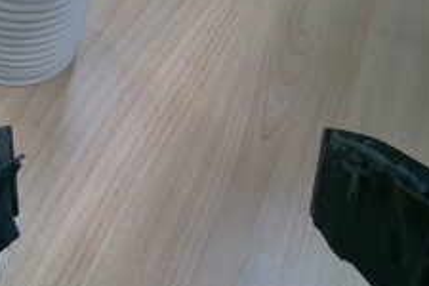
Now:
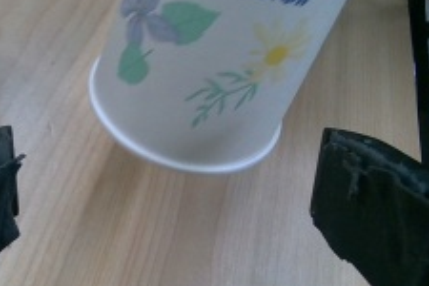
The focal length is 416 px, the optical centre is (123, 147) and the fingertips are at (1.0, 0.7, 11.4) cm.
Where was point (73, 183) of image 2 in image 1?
[139, 147]
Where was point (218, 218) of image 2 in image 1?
[262, 197]
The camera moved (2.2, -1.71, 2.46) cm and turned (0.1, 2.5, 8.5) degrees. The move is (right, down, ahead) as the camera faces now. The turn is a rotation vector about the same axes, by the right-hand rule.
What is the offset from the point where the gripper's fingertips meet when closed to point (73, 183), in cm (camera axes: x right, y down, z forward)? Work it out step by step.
Match in image 1: (139, 147)
Lens distortion: small
Without the rotation = (139, 147) rotated by (-0.1, -2.5, -8.5) degrees = (121, 147)
Parallax in x = 121 - 73 = 48 px
Pixels from centre = 121 - 123 = -2 px
Depth = (focal length * move right - pixels from centre * move ahead) / parallax = (416 * 2.2 - (-2) * 2.46) / 48 = (915.2 - (-4.92)) / 48 = 920.12 / 48 = 19.2 cm
Right of the camera = (x - centre x) * depth / focal length = (73 - 123) * 19.2 / 416 = -2.3 cm
Down from the camera = (y - centre y) * depth / focal length = (183 - 147) * 19.2 / 416 = 1.7 cm
Offset = (right, down, depth) - fingertips = (-2.3, 1.7, 19.2) - (1.0, 0.7, 11.4) = (-3.3, 1.0, 7.8) cm
Between the fingers? no
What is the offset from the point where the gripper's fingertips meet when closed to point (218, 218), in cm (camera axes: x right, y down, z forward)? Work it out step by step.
Match in image 1: (262, 197)
Lens distortion: small
Without the rotation = (262, 197) rotated by (-0.1, -2.5, -8.5) degrees = (248, 178)
Parallax in y = 178 - 218 = -40 px
Pixels from centre = 178 - 147 = 31 px
Depth = (focal length * move down - pixels from centre * move ahead) / parallax = (416 * (-1.71) - 31 * 2.46) / (-40) = (-711.36 - 76.26) / (-40) = -787.62 / (-40) = 19.7 cm
Right of the camera = (x - centre x) * depth / focal length = (218 - 123) * 19.7 / 416 = 4.5 cm
Down from the camera = (y - centre y) * depth / focal length = (218 - 147) * 19.7 / 416 = 3.4 cm
Offset = (right, down, depth) - fingertips = (4.5, 3.4, 19.7) - (1.0, 0.7, 11.4) = (3.5, 2.7, 8.3) cm
Between the fingers? no
